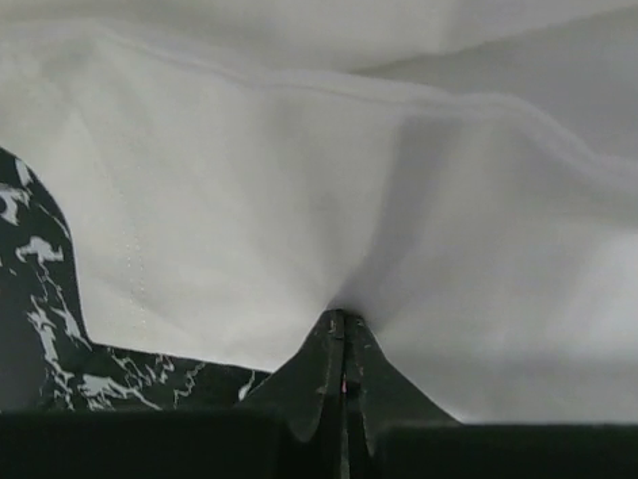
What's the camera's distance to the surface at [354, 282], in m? About 0.139 m from the camera.
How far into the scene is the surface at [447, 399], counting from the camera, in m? 0.151 m or so.
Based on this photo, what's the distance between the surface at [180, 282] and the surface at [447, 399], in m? Close to 0.087 m.
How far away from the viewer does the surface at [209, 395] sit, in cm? It's about 20.7 cm away.
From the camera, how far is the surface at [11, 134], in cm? It's roughly 14.9 cm from the lens.
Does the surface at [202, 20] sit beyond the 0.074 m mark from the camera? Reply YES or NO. YES
